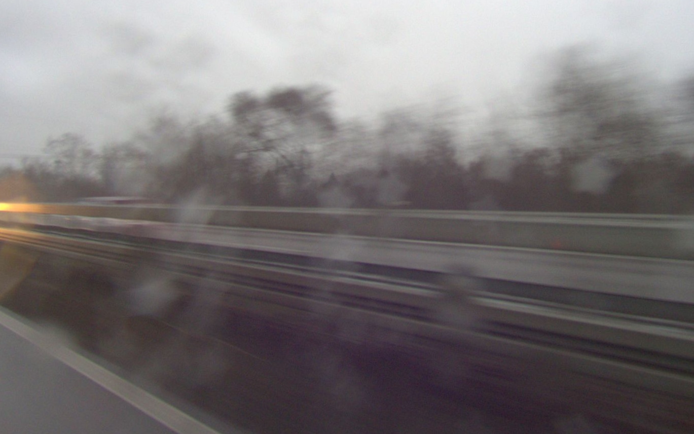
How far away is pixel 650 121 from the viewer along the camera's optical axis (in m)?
17.3

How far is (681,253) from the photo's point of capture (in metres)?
2.59

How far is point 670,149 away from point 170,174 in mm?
34417

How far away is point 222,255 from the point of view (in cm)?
1363

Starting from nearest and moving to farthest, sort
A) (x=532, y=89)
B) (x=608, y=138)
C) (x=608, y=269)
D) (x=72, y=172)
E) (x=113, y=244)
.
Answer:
(x=608, y=269) → (x=113, y=244) → (x=608, y=138) → (x=532, y=89) → (x=72, y=172)

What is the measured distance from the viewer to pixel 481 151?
73.0ft

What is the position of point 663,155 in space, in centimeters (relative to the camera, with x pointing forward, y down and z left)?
(1702, -207, -1101)

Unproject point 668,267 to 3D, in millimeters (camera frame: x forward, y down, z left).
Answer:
(2615, 259, -1697)

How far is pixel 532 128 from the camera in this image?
75.2ft

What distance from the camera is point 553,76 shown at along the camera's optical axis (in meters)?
20.1

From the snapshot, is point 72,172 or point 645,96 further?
point 72,172

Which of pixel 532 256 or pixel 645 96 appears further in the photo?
pixel 645 96

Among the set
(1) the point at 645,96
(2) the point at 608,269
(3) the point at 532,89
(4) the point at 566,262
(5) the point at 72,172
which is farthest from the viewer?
(5) the point at 72,172

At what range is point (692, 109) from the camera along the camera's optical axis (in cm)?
1703

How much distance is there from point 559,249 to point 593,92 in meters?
20.2

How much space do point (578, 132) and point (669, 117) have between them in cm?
362

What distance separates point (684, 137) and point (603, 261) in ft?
62.8

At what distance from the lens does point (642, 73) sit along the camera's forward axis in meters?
19.1

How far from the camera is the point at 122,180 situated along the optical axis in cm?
4597

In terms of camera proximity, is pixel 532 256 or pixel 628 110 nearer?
pixel 532 256

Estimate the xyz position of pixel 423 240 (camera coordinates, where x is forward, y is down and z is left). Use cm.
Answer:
(367, 16, -56)

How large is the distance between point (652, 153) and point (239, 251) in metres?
18.1

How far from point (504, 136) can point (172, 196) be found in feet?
84.5
